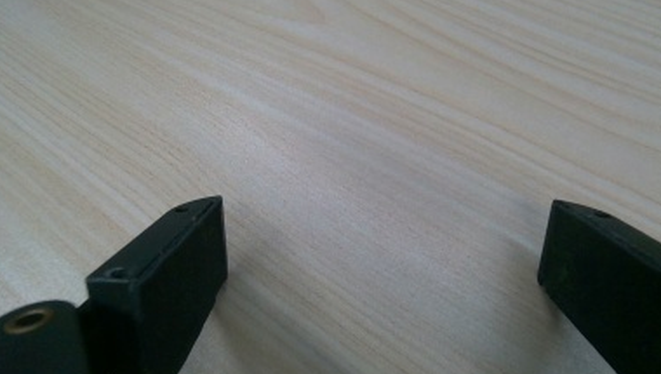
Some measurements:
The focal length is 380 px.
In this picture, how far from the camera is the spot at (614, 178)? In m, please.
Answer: Its depth is about 0.115 meters.
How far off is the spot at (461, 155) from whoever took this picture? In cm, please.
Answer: Around 12.1 centimeters.
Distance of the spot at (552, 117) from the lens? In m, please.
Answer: The camera is 0.127 meters from the spot at (552, 117).
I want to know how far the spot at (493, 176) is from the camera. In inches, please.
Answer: It's 4.6 inches away.
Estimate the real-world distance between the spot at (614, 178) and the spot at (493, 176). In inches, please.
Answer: The distance is about 1.5 inches.
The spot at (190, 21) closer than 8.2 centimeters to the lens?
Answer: No.
